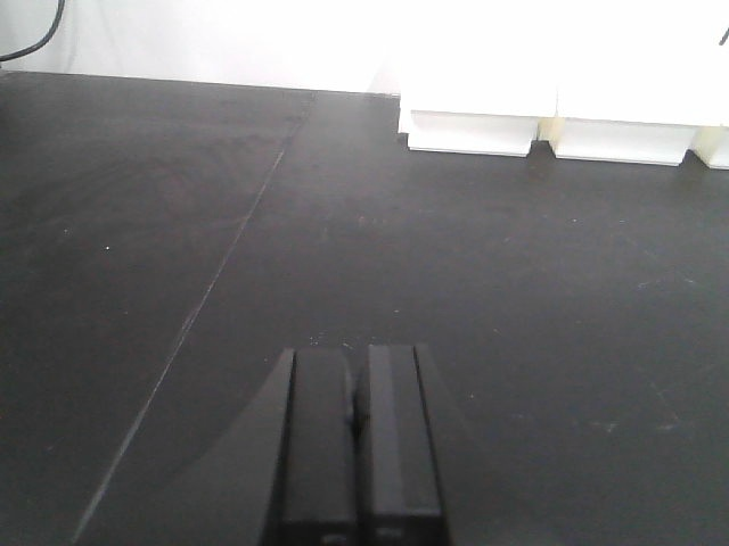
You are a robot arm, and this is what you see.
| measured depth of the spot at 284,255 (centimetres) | 42.6 |
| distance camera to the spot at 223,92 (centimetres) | 75.9 |
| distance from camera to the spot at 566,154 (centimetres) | 60.1 |
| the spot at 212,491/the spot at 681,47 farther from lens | spot at 681,47 |
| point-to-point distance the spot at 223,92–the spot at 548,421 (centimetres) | 61.3 |
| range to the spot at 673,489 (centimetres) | 26.9 |
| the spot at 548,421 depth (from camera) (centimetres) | 30.0 |
